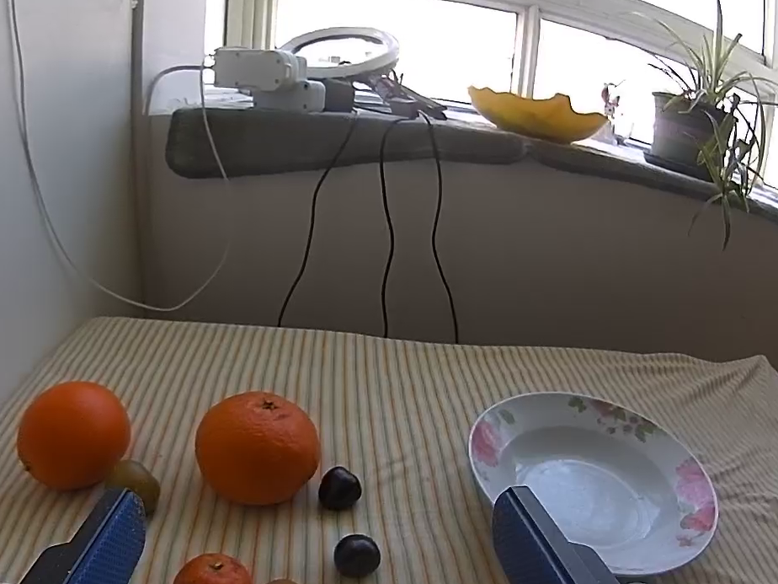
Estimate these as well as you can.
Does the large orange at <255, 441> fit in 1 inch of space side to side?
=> no
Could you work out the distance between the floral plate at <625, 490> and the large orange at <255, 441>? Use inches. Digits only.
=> 10.1
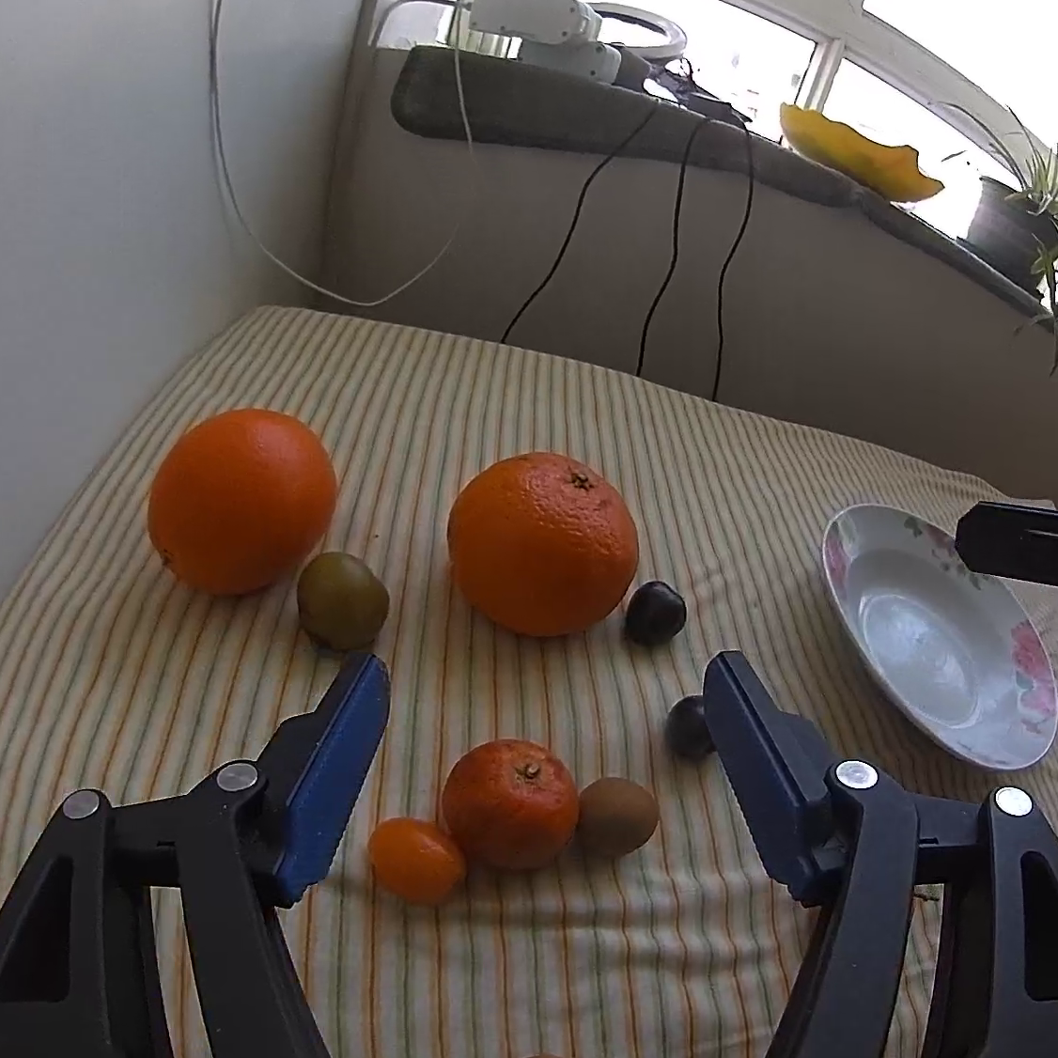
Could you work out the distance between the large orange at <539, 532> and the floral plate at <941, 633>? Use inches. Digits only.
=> 10.0
